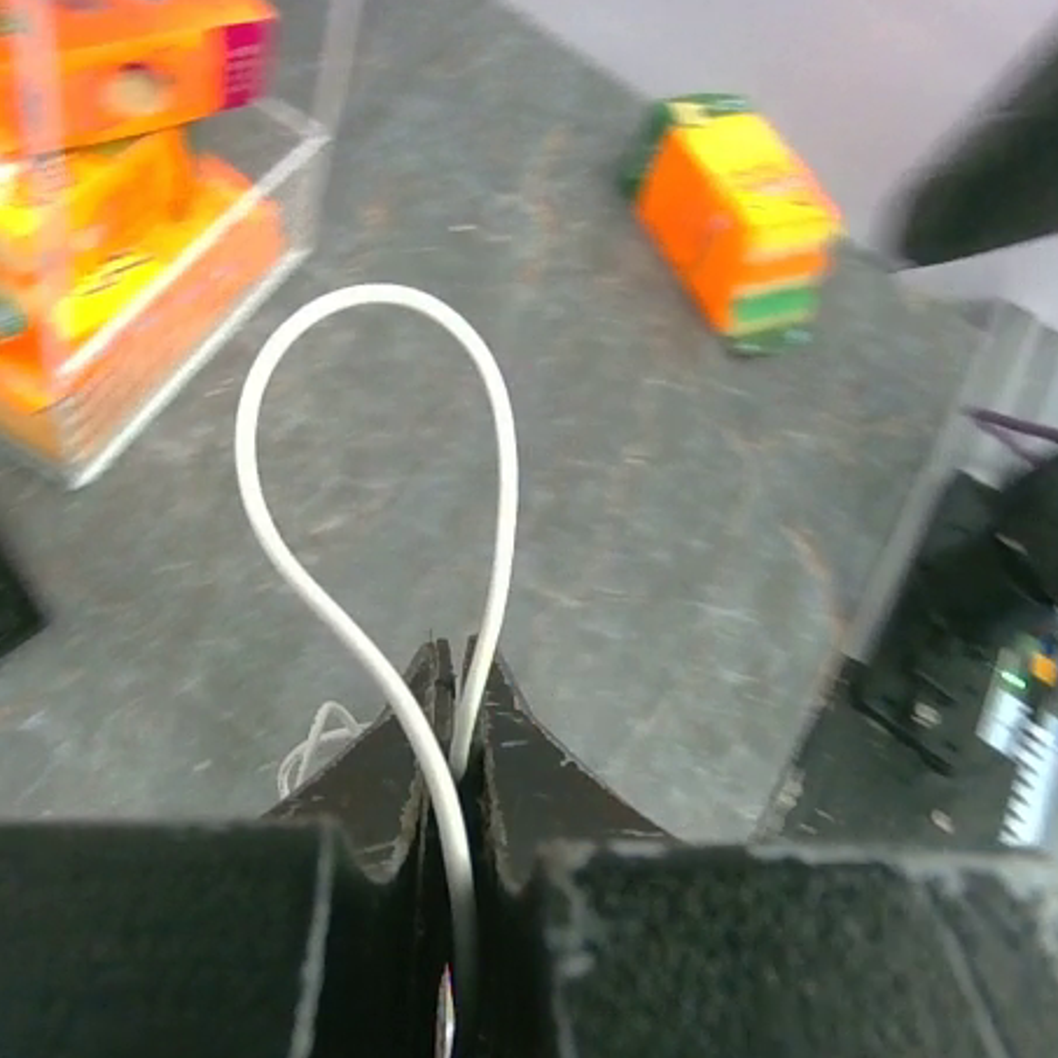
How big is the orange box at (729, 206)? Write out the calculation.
True size ≈ 17.1 cm
Opposite edges: (659, 103), (810, 323)
Size in the image = √((810 - 659)² + (323 - 103)²) = 267 px
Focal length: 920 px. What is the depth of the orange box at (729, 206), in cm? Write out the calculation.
Distance from the camera = focal length · true size / size in the image = 920 · 17.1 / 267 = 58.9 cm
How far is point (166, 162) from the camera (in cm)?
41.6
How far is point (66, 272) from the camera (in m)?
0.39
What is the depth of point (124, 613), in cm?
39.7
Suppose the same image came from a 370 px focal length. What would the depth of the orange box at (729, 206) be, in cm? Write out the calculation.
Distance from the camera = focal length · true size / size in the image = 370 · 17.1 / 267 = 23.7 cm
